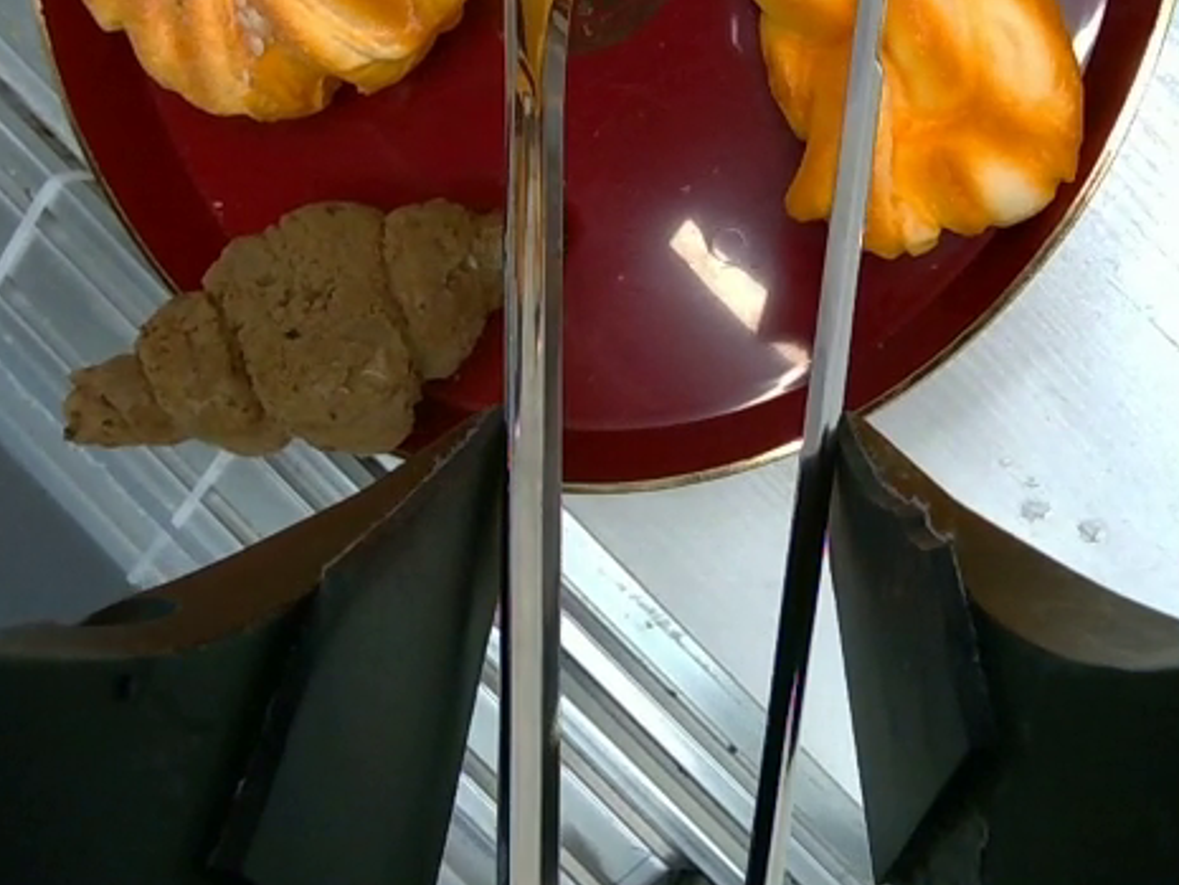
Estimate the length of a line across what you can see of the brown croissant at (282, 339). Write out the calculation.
Actual size ≈ 5.9 cm
Edge pixels: (282, 219), (282, 445)
Size in the image = 445 − 219 = 226 px
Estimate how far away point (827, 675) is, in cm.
28.8
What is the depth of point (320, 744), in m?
0.077
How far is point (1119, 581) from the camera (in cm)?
26.6
